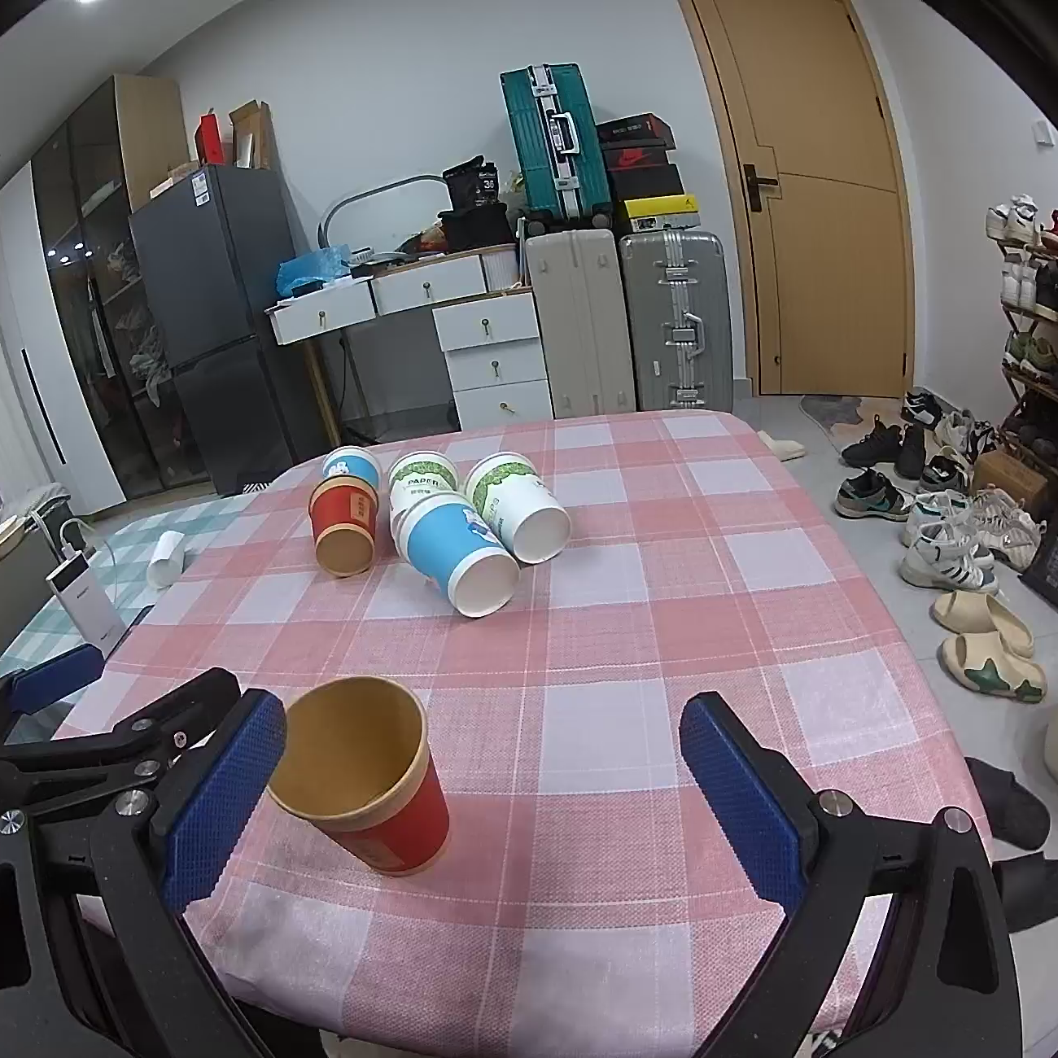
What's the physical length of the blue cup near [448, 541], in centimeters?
The true length of the blue cup near [448, 541], not its pixel size, is 10.1 centimeters.
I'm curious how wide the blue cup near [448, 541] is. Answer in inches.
Side to side, the width of the blue cup near [448, 541] is about 2.2 inches.
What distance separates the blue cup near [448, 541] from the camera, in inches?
The camera is separated from the blue cup near [448, 541] by 13.8 inches.
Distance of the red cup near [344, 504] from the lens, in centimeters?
The red cup near [344, 504] appears at a camera distance of 44.7 centimeters.
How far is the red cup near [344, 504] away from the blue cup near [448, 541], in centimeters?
The real-world distance between the red cup near [344, 504] and the blue cup near [448, 541] is approximately 14.6 centimeters.
